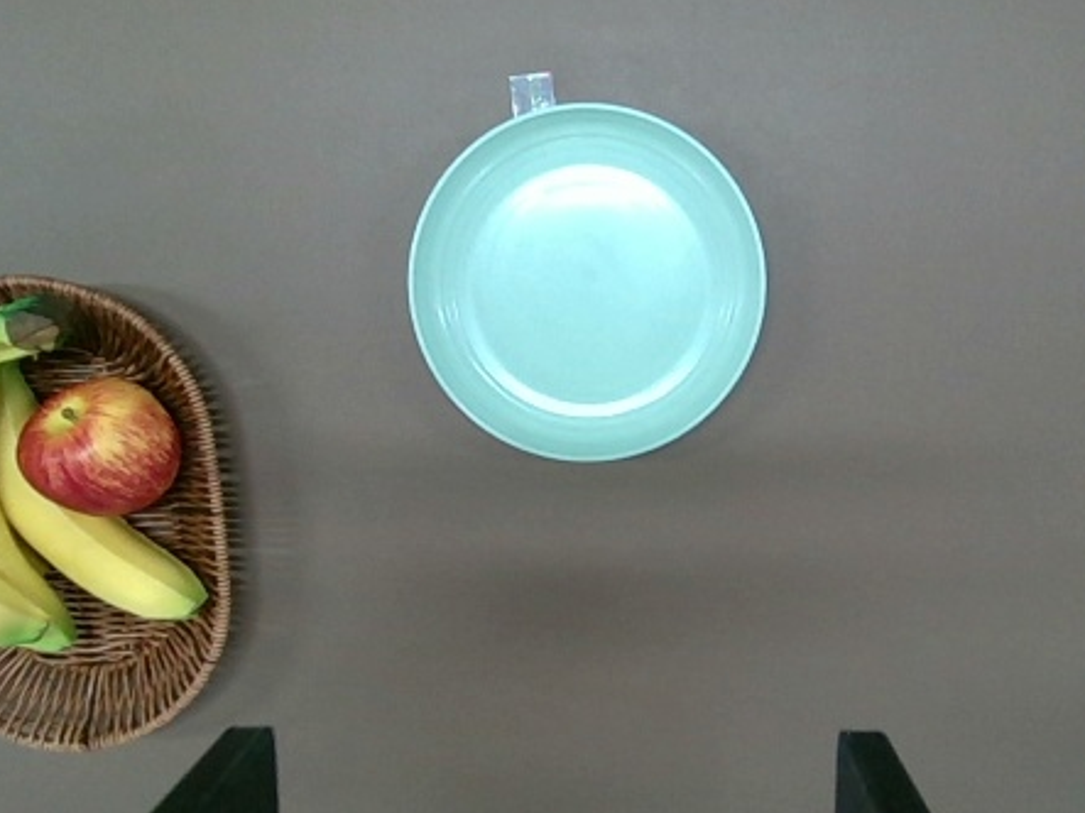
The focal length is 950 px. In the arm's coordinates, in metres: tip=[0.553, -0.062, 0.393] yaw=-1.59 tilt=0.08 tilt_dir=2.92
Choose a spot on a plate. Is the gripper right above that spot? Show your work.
Plate: at (589, 258)
Going straight down, the gripper lands at: (613, 385)
Error right in the image ≈ -0.013 m
Error up in the image ≈ 0.073 m
Image right, in the arm's axes = (cos(yaw), sin(yaw)) = (cos(-1.59), sin(-1.59)) = (-0.019, -1.000)
Image up, in the arm's axes = (-sin(yaw), cos(yaw)) = (1.000, -0.019)
Move = error right * image right + error up * image up = -0.013 * (-0.019, -1.000) + 0.073 * (1.000, -0.019) = (0.073, 0.012) m
New position = tip + move = (0.553, -0.062) + (0.073, 0.012) = (0.626, -0.050) m
Length of the move = sqrt(0.073^2 + 0.012^2) = 0.074 m
Lined up (within 0.02 m)? 0.074 >= 0.02, so no
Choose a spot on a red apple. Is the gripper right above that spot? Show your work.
Red apple: at (104, 444)
Going straight down, the gripper lands at: (613, 385)
Error right in the image ≈ -0.267 m
Error up in the image ≈ -0.018 m
Image right, in the arm's axes = (cos(yaw), sin(yaw)) = (cos(-1.59), sin(-1.59)) = (-0.019, -1.000)
Image up, in the arm's axes = (-sin(yaw), cos(yaw)) = (1.000, -0.019)
Move = error right * image right + error up * image up = -0.267 * (-0.019, -1.000) + (-0.018) * (1.000, -0.019) = (-0.013, 0.267) m
New position = tip + move = (0.553, -0.062) + (-0.013, 0.267) = (0.540, 0.205) m
Length of the move = sqrt((-0.013)^2 + 0.267^2) = 0.267 m
Lined up (within 0.02 m)? 0.267 >= 0.02, so no
